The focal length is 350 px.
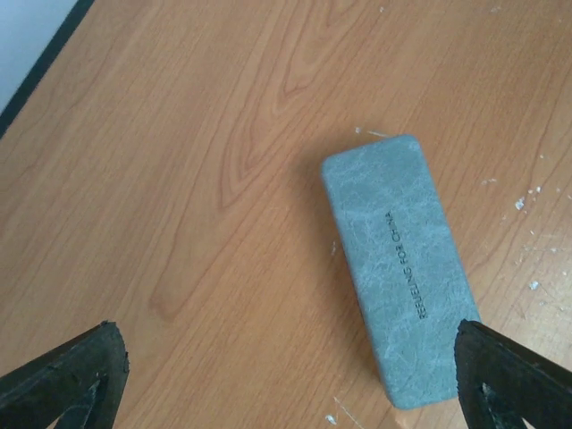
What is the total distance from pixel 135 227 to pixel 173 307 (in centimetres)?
6.9

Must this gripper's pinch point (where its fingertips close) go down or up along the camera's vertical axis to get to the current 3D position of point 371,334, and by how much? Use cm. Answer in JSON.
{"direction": "down", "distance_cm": 3.6}

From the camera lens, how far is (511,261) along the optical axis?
0.781 ft

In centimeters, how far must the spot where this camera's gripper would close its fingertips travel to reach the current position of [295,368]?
16.3

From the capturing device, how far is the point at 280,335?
246 mm

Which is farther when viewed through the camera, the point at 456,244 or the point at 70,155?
the point at 70,155

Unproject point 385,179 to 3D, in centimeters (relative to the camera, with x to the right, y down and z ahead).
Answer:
(6.5, -2.3, 22.0)

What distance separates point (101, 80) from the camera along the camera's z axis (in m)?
0.291

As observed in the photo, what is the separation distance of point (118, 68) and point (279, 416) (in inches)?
11.78

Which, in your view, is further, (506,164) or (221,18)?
(221,18)

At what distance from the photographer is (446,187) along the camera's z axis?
0.250m

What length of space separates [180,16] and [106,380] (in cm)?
29.7

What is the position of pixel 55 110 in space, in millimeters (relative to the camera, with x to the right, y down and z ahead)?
(-191, -89, 291)

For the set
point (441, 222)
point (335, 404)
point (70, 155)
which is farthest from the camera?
point (70, 155)

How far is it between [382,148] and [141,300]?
203 millimetres

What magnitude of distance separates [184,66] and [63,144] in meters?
0.118

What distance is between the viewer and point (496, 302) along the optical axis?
0.771ft

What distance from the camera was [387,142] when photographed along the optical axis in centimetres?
22.4

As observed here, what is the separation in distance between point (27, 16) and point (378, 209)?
13.02 inches

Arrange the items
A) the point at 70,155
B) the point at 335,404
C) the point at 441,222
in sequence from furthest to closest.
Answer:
the point at 70,155 > the point at 335,404 > the point at 441,222

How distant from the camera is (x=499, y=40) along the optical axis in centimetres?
26.2

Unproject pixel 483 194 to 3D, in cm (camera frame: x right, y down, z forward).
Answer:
(14.3, -1.5, 24.6)

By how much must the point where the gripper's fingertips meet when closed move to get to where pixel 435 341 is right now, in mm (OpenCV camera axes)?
(88, 39, 108)

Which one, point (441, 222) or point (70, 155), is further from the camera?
point (70, 155)

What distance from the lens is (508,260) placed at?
0.782ft

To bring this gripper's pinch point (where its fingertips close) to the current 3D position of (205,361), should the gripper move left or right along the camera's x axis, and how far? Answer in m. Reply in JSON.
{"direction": "left", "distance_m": 0.057}

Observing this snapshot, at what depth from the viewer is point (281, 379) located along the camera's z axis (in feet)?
0.791
